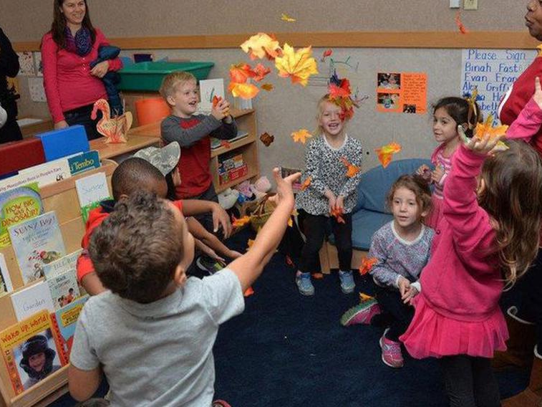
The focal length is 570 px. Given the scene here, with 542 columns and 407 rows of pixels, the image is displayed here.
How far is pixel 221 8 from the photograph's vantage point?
438cm

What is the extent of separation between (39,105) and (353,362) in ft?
14.2

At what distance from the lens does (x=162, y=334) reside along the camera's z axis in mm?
1353

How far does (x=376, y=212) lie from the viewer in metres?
3.85

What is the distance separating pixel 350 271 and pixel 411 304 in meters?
0.97

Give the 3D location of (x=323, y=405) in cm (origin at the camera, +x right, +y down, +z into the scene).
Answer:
(23, 90, 255)

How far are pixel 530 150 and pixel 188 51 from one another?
134 inches

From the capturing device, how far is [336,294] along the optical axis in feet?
11.3

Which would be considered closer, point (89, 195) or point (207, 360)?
point (207, 360)

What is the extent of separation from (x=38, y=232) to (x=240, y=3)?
2.53m

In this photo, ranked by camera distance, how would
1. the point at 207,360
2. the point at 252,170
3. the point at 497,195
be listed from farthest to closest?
the point at 252,170 > the point at 497,195 > the point at 207,360

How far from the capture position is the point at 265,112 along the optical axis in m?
4.48

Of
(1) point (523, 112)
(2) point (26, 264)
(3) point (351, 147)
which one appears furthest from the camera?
(3) point (351, 147)

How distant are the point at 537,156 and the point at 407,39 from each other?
2098 millimetres

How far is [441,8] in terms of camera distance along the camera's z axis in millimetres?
3495

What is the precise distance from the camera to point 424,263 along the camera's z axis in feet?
9.17

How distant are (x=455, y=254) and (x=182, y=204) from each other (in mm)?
1232

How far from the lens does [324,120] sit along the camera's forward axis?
11.2 feet

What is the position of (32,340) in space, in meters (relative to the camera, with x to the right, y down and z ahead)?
(-1.06, 0.61, 2.54)

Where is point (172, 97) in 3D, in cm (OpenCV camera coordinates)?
(-57, -61, 327)

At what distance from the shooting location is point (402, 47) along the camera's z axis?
3.70 meters

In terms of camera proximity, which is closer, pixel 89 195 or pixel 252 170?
pixel 89 195

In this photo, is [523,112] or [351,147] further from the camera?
[351,147]
